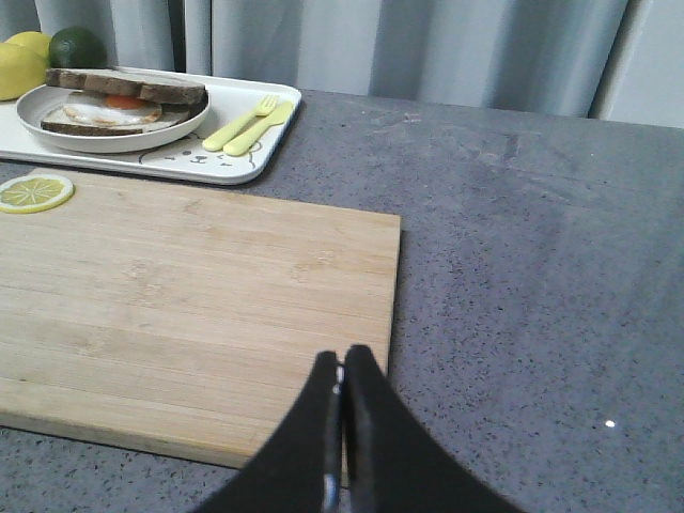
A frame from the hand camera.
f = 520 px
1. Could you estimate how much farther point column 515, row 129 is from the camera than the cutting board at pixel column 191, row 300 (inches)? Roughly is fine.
Looks like 13 inches.
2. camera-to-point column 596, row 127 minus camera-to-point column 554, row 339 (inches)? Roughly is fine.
13 inches.
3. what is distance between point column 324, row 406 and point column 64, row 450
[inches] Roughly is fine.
I'd say 9 inches.
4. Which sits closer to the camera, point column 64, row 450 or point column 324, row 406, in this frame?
Point column 324, row 406 is in front.
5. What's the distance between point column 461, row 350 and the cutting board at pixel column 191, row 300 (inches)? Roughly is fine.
7 inches
